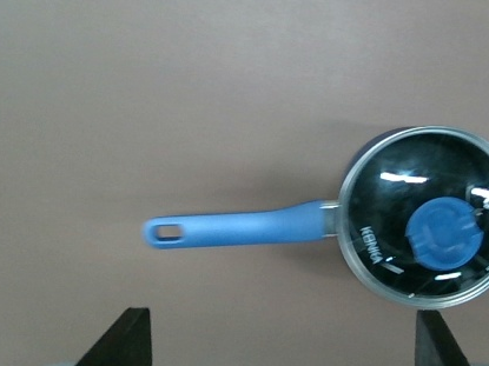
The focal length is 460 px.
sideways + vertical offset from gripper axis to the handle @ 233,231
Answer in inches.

2.5 in left, 1.4 in down.

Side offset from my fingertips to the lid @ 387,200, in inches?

3.0 in right.

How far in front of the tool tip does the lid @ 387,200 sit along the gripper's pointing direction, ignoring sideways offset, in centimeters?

25.0 cm.

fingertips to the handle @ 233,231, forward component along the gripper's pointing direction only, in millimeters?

248 mm.

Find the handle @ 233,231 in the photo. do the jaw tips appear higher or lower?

Lower.

